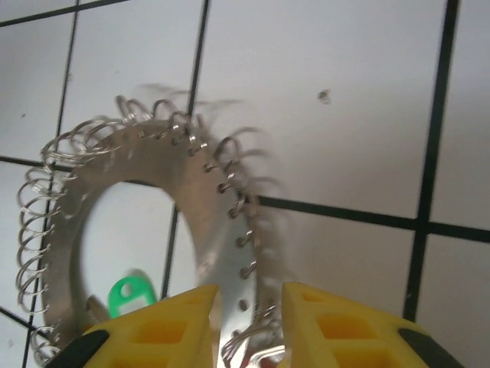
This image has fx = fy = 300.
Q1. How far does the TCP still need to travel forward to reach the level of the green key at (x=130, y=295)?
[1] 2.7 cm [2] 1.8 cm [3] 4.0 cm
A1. [3] 4.0 cm

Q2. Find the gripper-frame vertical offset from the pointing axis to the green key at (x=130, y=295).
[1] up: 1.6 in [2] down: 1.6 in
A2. [2] down: 1.6 in

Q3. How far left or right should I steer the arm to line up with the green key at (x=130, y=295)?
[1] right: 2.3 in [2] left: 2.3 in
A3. [2] left: 2.3 in

